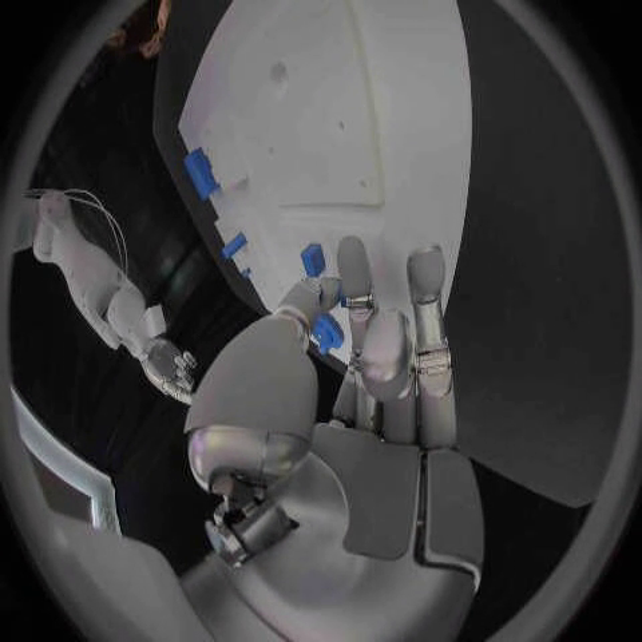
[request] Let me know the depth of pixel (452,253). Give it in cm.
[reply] Somewhere near 9.2 cm.
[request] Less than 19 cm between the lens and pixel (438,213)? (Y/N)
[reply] Y.
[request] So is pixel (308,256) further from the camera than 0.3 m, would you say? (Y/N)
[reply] N.
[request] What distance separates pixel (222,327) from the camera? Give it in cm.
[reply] Around 119.5 cm.
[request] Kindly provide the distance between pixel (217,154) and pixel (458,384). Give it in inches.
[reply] It comes to 13.9 in.
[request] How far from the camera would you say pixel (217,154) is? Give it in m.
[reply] Looks like 0.160 m.
